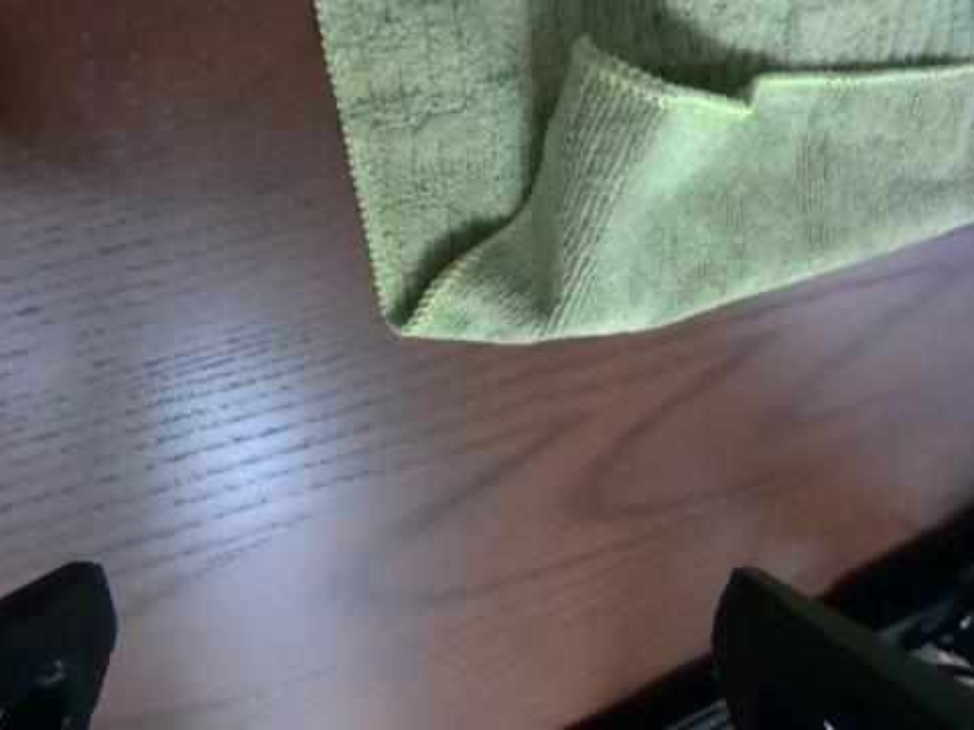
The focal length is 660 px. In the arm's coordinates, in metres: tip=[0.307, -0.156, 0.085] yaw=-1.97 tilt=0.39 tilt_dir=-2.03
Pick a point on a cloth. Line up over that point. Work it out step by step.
Cloth: pixel (634, 159)
Spot straight below the gripper: (263, 334)
Gap right in the image ≈ 0.099 m
Gap up in the image ≈ 0.043 m
Image right, in the arm's axes = (cos(yaw), sin(yaw)) = (cos(-1.97), sin(-1.97)) = (-0.389, -0.921)
Image up, in the arm's axes = (-sin(yaw), cos(yaw)) = (0.921, -0.389)
Move = gap right · image right + gap up · image up = 0.099 · (-0.389, -0.921) + 0.043 · (0.921, -0.389) = (0.001, -0.108) m
New position = tip + move = (0.307, -0.156) + (0.001, -0.108) = (0.308, -0.264) m
Distance to move = √(0.001² + (-0.108)²) = 0.108 m
Already lined up (within 0.02 m)? 0.108 ≥ 0.02, so no
